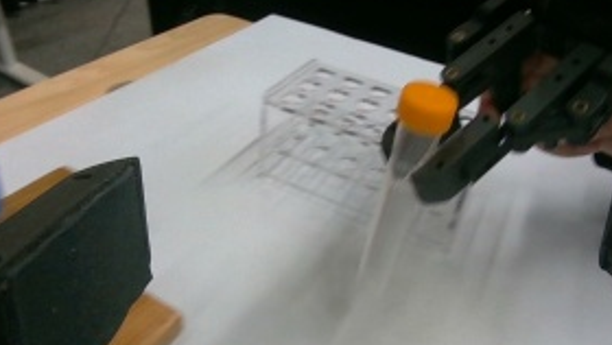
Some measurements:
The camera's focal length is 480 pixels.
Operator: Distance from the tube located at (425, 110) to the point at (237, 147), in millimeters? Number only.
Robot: 260
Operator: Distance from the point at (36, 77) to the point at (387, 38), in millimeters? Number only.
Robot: 1202
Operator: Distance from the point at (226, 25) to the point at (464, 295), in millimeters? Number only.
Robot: 510
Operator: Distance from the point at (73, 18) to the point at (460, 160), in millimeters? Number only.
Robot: 2312
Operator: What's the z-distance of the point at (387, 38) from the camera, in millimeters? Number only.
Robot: 1115
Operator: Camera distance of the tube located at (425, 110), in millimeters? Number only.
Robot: 167
